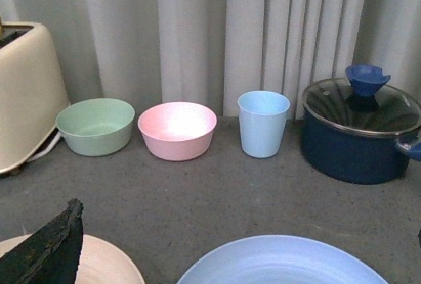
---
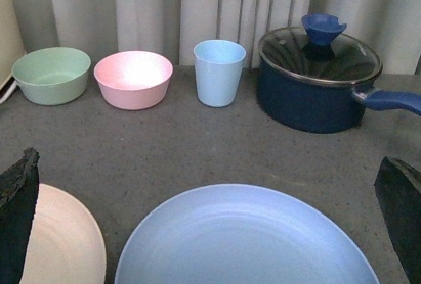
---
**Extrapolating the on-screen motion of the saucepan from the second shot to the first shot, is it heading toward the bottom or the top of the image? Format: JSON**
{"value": "the bottom"}

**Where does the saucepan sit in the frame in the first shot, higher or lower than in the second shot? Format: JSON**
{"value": "lower"}

